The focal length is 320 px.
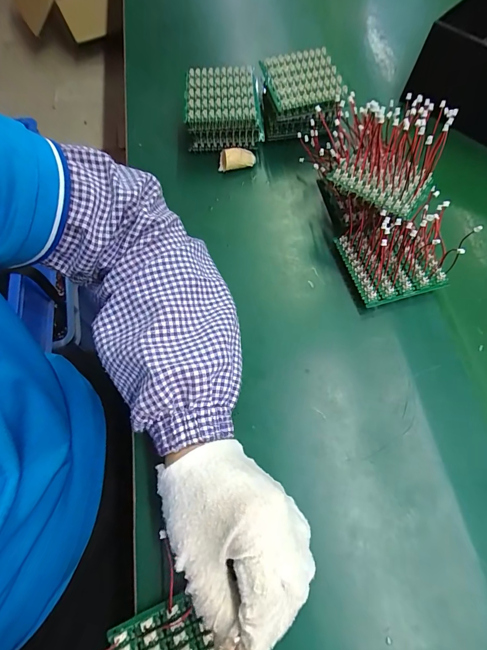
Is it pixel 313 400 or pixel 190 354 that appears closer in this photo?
pixel 190 354

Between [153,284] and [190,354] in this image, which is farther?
[153,284]

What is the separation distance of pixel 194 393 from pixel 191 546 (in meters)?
0.089

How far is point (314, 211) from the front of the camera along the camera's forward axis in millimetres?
365

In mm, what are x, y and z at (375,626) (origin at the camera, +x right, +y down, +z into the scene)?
(92, 210, 225)

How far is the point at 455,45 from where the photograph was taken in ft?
1.113

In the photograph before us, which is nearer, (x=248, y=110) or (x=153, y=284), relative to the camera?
(x=153, y=284)

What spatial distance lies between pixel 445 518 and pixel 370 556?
0.065 meters

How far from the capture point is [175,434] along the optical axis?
0.221 m

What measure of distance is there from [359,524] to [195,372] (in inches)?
6.84

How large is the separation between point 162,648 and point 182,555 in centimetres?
8.6

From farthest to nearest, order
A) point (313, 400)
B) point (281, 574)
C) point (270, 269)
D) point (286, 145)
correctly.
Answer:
point (286, 145)
point (270, 269)
point (313, 400)
point (281, 574)

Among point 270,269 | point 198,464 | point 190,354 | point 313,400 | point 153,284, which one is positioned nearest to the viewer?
point 198,464

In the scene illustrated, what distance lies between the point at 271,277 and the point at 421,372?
165 millimetres

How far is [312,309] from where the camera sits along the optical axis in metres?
0.320

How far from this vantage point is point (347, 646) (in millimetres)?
223

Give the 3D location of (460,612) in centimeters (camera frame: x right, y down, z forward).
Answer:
(15.0, 19.8, 22.3)

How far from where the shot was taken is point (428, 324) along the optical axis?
303 mm

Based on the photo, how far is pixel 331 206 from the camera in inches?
14.31

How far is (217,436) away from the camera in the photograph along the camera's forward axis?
9.01 inches

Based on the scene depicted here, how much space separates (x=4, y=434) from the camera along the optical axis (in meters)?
0.218

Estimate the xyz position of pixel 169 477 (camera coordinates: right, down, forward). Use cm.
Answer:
(-4.8, 9.9, 20.9)

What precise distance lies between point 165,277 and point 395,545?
0.268 metres
